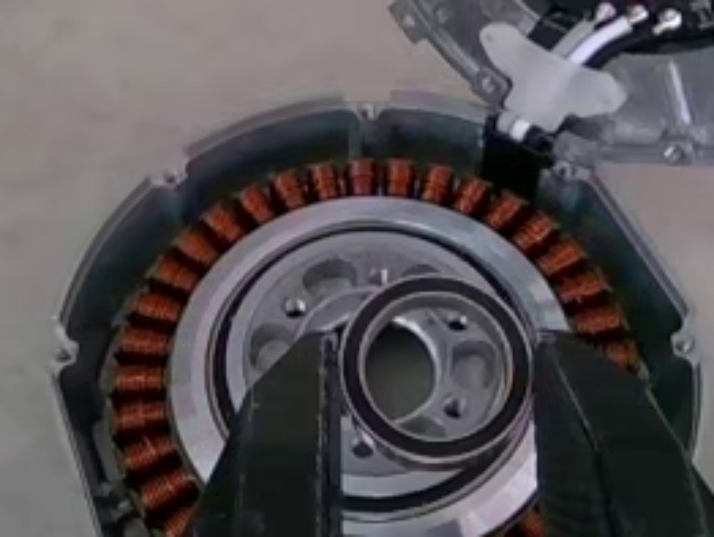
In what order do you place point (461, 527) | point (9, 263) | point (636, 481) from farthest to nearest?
1. point (9, 263)
2. point (461, 527)
3. point (636, 481)

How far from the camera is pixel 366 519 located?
0.461ft

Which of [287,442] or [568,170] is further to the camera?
[568,170]

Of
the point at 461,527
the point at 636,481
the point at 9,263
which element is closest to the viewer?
the point at 636,481

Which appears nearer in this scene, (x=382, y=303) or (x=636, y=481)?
(x=636, y=481)

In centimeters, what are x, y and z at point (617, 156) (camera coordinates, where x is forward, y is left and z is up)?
(16.0, -3.9, 1.7)

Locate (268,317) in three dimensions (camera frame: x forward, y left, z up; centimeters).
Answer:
(15.4, 1.3, -0.7)

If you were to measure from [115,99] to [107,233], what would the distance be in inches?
2.41

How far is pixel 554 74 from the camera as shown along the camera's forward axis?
15.8cm

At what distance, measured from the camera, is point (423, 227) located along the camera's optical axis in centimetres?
16.4

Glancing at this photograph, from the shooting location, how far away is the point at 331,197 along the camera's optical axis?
0.550 ft

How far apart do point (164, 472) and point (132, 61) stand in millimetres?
100

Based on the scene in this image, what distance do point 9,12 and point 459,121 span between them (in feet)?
0.37

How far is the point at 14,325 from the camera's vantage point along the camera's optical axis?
18.5 centimetres

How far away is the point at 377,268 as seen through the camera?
0.16 meters

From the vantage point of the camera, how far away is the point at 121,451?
0.15 meters

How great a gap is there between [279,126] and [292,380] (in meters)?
0.09

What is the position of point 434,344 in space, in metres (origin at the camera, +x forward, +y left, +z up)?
(0.152, -0.011, -0.010)

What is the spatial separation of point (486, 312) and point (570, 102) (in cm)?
3.4

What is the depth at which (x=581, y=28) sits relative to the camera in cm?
15.4

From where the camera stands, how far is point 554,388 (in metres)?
0.09

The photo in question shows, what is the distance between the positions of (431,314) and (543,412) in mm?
60

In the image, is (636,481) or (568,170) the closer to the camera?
(636,481)
